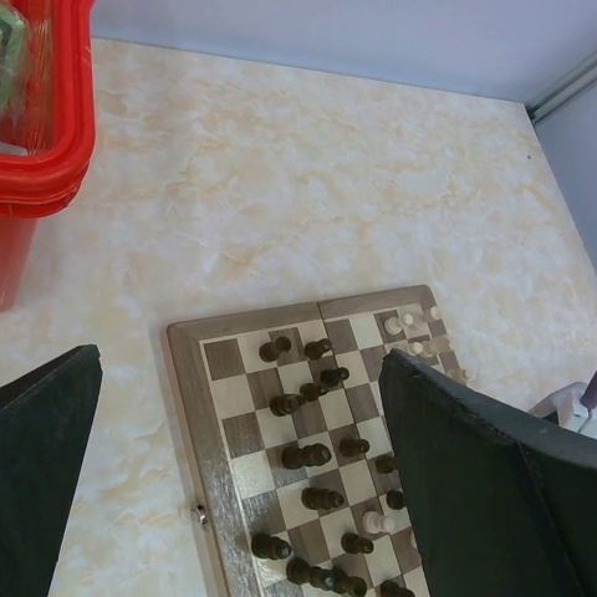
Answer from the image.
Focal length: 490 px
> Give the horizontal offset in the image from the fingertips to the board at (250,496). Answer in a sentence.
Relative to the jaws, the side-to-side position of the board at (250,496) is 11 millimetres to the right.
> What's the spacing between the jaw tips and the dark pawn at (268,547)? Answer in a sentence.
The distance separating the dark pawn at (268,547) from the fingertips is 245 millimetres.
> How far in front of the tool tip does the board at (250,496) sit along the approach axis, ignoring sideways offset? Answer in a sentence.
The fingertips would draw level with the board at (250,496) after a forward move of 41 millimetres.
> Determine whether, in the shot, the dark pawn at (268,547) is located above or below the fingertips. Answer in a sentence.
In the shot, the dark pawn at (268,547) is below the fingertips.
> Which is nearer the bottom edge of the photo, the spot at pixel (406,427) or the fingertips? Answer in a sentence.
The spot at pixel (406,427) is nearer the bottom of the photo than the fingertips.
